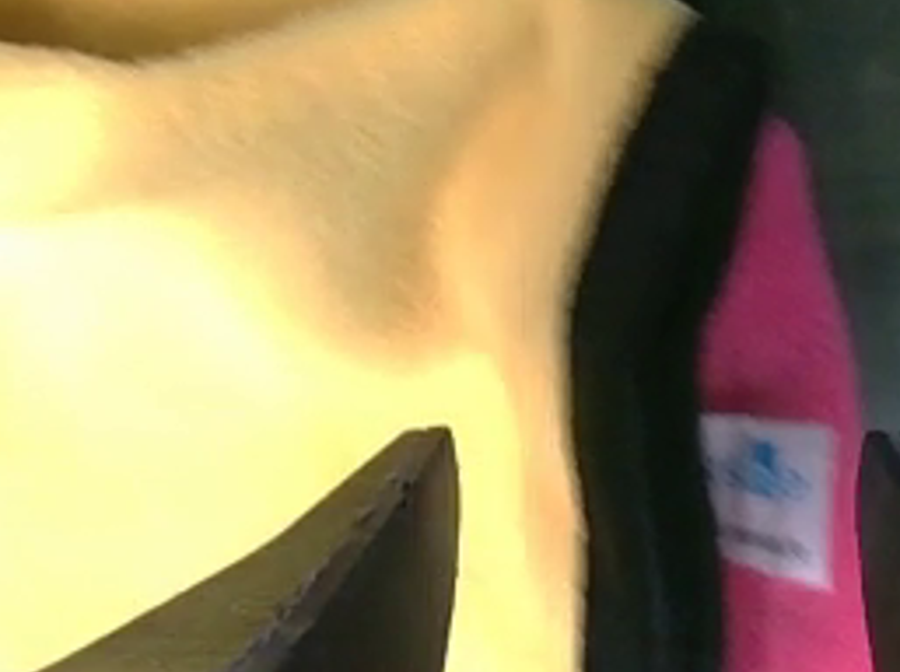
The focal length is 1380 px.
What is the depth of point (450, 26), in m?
0.156
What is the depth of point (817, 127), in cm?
18.8
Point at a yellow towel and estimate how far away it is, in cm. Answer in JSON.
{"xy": [19, 201], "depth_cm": 15.1}
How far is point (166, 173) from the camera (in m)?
0.153
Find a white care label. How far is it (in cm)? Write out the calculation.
Pixel: (765, 463)
Endpoints: (766, 421), (766, 572)
Span in the image = 572 − 421 = 151 px
Actual span ≈ 2.1 cm
Distance = focal length × actual span / span in the image = 1380 × 2.1 / 151 = 19.2 cm
